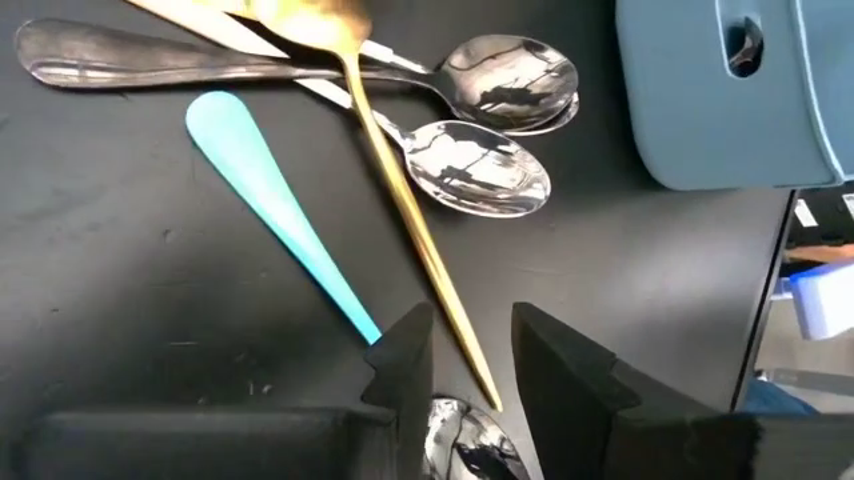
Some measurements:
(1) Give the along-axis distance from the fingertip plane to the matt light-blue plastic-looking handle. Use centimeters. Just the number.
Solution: 2.2
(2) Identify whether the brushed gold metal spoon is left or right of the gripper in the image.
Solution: left
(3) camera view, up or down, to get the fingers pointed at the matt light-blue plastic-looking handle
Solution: up
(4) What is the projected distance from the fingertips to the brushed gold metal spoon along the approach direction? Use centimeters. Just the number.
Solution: 3.8
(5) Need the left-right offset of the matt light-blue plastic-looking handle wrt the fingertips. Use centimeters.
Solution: 5.5 left
